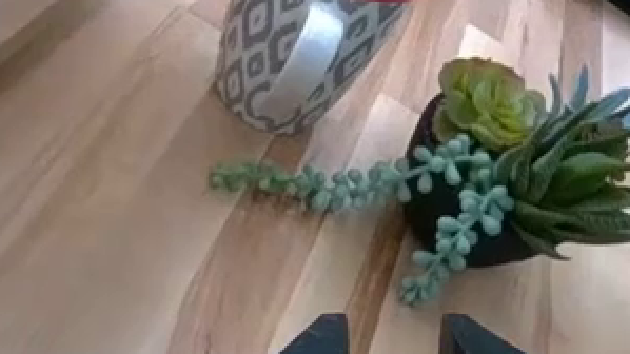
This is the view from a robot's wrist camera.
[request] If fog creeps into the image from the bottom edge, which of the small potted succulent at (506, 178) or the plant at (491, 108) is swallowed first?
[reply] The small potted succulent.
[request] If this photo were printed as a transparency, would the dark pot at (496, 251) appear on the right or left when viewed face-up?
[reply] Right.
